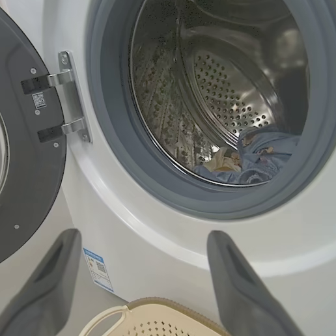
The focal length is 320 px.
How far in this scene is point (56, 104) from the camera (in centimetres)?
45.6

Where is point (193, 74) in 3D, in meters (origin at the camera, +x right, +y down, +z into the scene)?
(0.051, -0.198, 0.697)

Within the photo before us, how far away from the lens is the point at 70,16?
0.42 metres

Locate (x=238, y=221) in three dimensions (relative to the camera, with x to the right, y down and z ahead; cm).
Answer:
(8.8, 6.8, 41.2)

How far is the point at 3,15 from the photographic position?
1.273 feet

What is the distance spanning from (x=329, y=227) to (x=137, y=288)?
1.226ft

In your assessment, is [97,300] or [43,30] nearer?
[43,30]

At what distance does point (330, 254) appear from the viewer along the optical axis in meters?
0.34

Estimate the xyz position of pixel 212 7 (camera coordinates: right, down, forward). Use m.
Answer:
(0.082, -0.302, 0.623)

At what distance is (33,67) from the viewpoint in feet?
1.38

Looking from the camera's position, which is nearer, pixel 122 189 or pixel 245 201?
pixel 245 201

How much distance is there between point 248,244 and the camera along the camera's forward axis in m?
0.41

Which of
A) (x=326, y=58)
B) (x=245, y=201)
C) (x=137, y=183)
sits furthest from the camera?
(x=137, y=183)

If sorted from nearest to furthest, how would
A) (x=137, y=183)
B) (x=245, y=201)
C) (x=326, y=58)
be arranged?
(x=326, y=58)
(x=245, y=201)
(x=137, y=183)

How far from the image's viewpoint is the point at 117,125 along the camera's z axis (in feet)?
1.55

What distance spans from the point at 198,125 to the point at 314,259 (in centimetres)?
39.9

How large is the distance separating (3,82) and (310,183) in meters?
0.39

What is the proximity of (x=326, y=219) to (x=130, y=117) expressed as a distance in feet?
1.00

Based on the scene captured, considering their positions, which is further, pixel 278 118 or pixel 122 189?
pixel 278 118

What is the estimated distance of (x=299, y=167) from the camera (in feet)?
1.09

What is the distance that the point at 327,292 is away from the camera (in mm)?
355

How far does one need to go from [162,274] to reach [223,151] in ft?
0.88

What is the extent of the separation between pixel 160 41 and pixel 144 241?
398 millimetres
